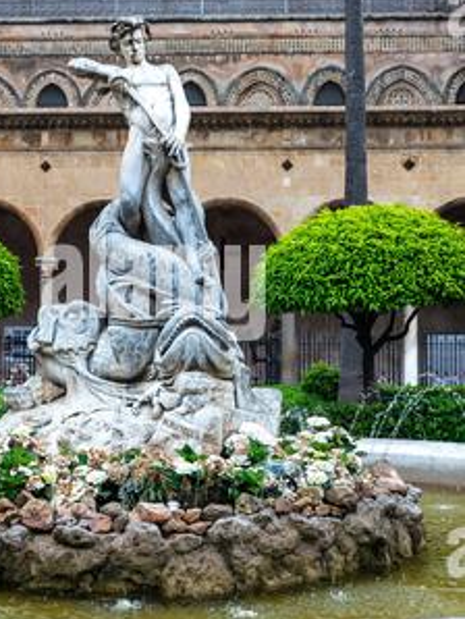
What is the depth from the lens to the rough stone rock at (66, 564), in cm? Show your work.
Opposite edges: (25, 563), (106, 563)
True size across the view: about 38.0 cm
Apparent size = 106 - 25 = 81 px
Focal length: about 1320 px
Distance = focal length * true size / apparent size = 1320 * 38.0 / 81 = 619.3 cm
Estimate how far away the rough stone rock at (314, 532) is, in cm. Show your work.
Opposite edges: (290, 522), (333, 522)
True size across the view: about 21.5 cm
Apparent size = 333 - 290 = 43 px
Distance = focal length * true size / apparent size = 1320 * 21.5 / 43 = 660.0 cm
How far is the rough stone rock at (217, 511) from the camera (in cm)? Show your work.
Opposite edges: (202, 516), (232, 506)
True size across the view: about 15.3 cm
Apparent size = sqrt((232 - 202)^2 + (516 - 506)^2) = 32 px
Distance = focal length * true size / apparent size = 1320 * 15.3 / 32 = 631.1 cm
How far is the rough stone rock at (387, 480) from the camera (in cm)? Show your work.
Opposite edges: (374, 487), (408, 487)
True size across the view: about 18.9 cm
Apparent size = 408 - 374 = 34 px
Distance = focal length * true size / apparent size = 1320 * 18.9 / 34 = 733.8 cm
